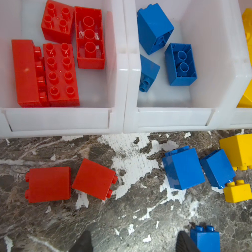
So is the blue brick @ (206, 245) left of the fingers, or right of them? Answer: Right.
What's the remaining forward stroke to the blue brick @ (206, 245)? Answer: Around 0.067 m.
